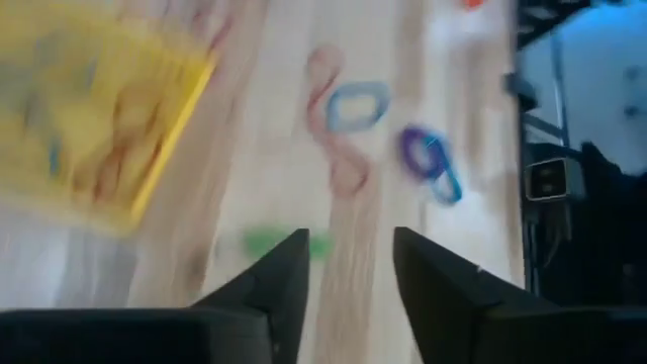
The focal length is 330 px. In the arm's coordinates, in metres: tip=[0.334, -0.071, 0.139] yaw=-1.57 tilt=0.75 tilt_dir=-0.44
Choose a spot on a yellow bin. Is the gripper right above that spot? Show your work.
Yellow bin: pixel (102, 86)
Spot straight below the gripper: (265, 270)
Gap right in the picture ≈ -0.123 m
Gap up in the picture ≈ 0.120 m
Picture right, in the arm's axes = (cos(yaw), sin(yaw)) = (cos(-1.57), sin(-1.57)) = (0.001, -1.000)
Picture up, in the arm's axes = (-sin(yaw), cos(yaw)) = (1.000, 0.001)
Move = gap right * picture right + gap up * picture up = -0.123 * (0.001, -1.000) + 0.120 * (1.000, 0.001) = (0.120, 0.123) m
New position = tip + move = (0.334, -0.071) + (0.120, 0.123) = (0.454, 0.052) m
Length of the move = sqrt(0.120^2 + 0.123^2) = 0.172 m
Lined up (within 0.02 m)? 0.172 >= 0.02, so no
